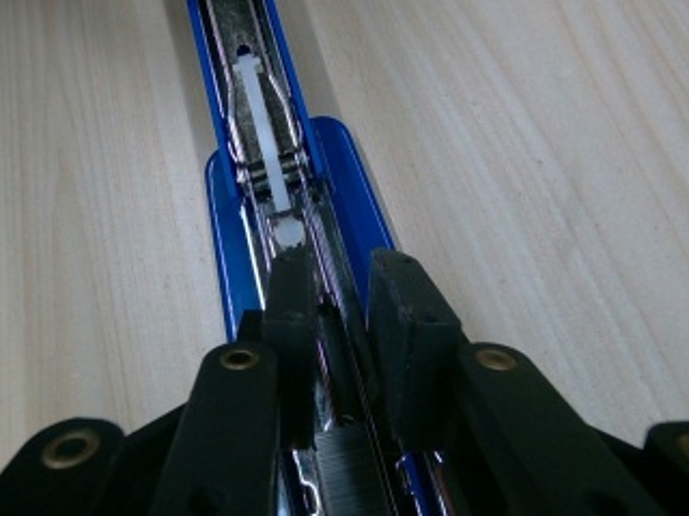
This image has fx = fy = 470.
please estimate depth for the white pusher at 274,162
(Unit: mm) Return JSON. Answer: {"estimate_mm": 122}
please estimate depth for the spot at 642,347
(Unit: mm) Return JSON. Answer: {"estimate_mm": 135}
please estimate depth for the spot at 550,196
(Unit: mm) Return JSON. Answer: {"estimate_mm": 148}
please estimate depth for the spot at 494,69
(Unit: mm) Return JSON. Answer: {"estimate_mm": 161}
